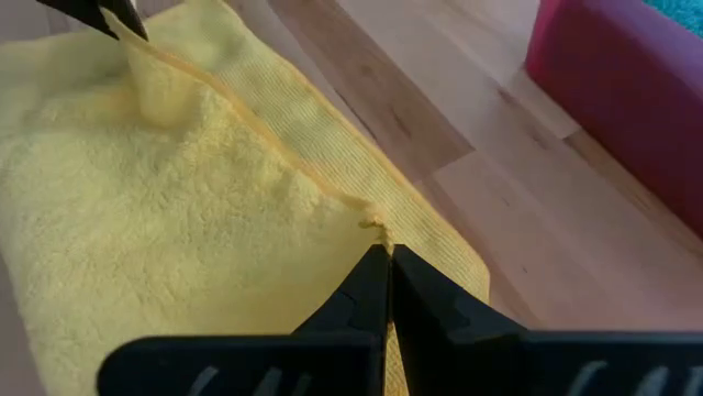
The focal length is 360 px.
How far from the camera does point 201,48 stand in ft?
0.731

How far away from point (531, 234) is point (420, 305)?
0.117 meters

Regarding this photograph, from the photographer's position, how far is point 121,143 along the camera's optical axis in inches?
7.31

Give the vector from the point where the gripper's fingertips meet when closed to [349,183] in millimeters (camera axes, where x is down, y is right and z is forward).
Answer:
(-26, -13, 63)

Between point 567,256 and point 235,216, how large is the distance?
0.152 metres

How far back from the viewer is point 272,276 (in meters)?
0.153

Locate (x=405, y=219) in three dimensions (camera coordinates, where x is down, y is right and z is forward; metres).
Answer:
(0.009, 0.023, 0.163)

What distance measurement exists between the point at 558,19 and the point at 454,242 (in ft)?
0.416

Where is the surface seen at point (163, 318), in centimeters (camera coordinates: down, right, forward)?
(4.9, -7.8, 14.5)

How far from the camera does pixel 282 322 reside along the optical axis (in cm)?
14.3

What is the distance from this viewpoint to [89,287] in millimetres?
149

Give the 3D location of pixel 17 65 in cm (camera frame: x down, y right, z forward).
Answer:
(-7.9, -19.9, 20.9)

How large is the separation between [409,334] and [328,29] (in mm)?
225

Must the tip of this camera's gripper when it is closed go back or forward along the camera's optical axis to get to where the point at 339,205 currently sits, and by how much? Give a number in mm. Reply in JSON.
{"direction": "forward", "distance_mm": 55}

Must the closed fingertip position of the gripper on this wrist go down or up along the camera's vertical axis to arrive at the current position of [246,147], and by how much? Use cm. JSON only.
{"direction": "up", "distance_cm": 4.5}

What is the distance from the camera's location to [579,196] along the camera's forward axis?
17.5cm

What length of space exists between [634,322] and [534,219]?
56mm

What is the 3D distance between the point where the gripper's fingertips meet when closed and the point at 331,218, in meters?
0.058

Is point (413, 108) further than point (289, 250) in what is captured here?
Yes

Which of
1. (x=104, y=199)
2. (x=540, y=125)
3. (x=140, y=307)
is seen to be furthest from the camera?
(x=540, y=125)

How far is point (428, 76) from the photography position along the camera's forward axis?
0.220 meters

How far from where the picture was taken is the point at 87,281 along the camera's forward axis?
5.91 inches

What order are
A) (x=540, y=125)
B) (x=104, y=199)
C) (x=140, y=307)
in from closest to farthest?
(x=140, y=307)
(x=104, y=199)
(x=540, y=125)

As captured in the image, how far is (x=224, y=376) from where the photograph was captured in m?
0.036

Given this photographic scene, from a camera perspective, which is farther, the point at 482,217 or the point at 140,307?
the point at 482,217

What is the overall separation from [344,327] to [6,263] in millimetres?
180

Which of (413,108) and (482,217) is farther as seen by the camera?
(413,108)
